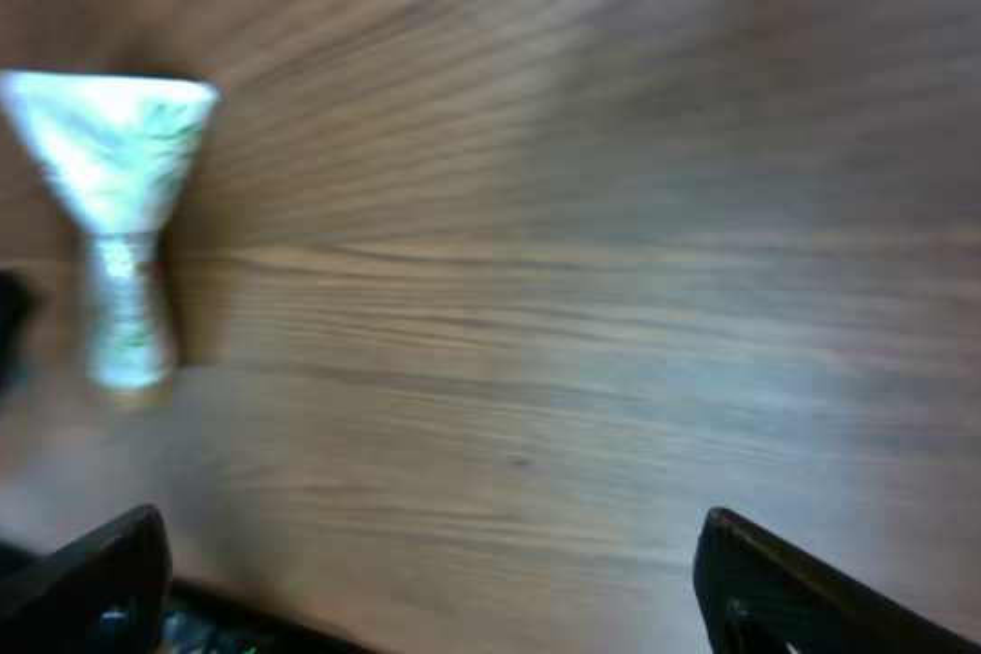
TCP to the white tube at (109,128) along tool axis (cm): 18.5
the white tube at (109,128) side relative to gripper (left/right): left
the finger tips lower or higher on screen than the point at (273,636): higher
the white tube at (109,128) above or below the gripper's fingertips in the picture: above
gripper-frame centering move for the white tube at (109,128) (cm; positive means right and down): (-13.5, -4.4)
